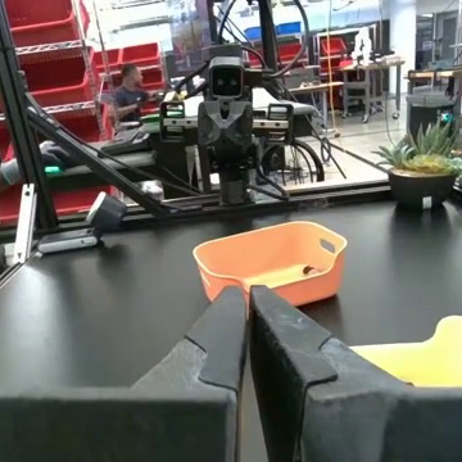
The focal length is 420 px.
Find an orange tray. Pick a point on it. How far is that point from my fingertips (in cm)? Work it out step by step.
Where the fingertips would meet: at (240, 303), depth ~ 10.9 cm
Orange tray: at (284, 257), depth ~ 52.5 cm
Ahead = object depth - fingertip depth = 52.5 - 10.9 = 41.6 cm
Right of the fingertips ~ 9.6 cm
Down from the fingertips ~ 1.2 cm
Total distance = sqrt(ahead**2 + right**2 + down**2) = sqrt(41.6**2 + 9.6**2 + 1.2**2) = 42.7 cm
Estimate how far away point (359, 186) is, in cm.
81.7
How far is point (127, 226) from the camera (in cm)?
83.3
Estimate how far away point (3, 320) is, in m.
0.54
